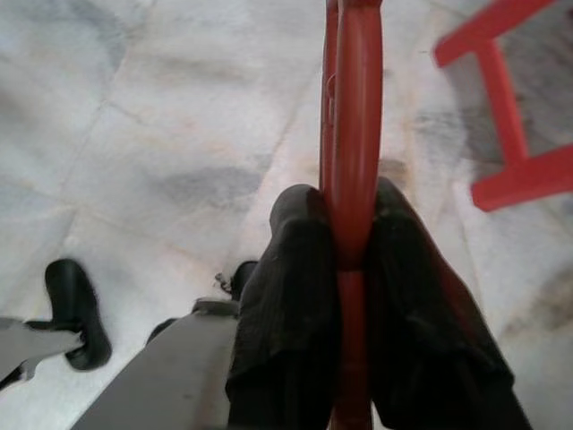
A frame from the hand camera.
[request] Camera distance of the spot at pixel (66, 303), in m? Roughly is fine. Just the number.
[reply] 0.57
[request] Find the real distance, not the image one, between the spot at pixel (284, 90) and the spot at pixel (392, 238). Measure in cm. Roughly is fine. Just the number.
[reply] 62
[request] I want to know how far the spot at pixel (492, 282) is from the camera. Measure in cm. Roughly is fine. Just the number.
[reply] 66
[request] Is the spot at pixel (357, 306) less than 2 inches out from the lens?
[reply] No
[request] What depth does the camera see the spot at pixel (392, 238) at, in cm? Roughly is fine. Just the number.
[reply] 7
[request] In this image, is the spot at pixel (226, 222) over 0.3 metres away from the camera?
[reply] Yes
